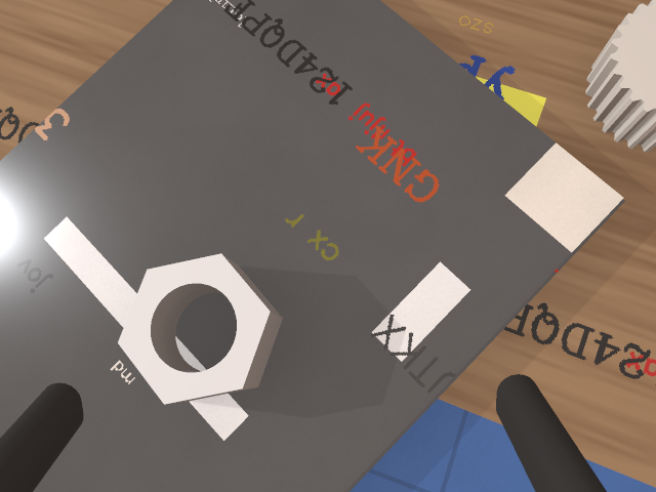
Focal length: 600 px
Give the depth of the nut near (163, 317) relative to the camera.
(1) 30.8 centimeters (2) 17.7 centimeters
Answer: (2) 17.7 centimeters
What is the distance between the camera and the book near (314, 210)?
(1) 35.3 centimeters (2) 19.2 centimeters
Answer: (2) 19.2 centimeters
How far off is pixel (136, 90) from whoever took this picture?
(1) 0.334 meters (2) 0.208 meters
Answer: (2) 0.208 meters
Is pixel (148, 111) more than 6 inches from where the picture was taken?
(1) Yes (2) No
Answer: (1) Yes
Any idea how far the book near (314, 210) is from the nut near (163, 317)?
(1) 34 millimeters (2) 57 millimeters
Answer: (2) 57 millimeters
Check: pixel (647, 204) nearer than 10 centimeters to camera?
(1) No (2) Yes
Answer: (1) No
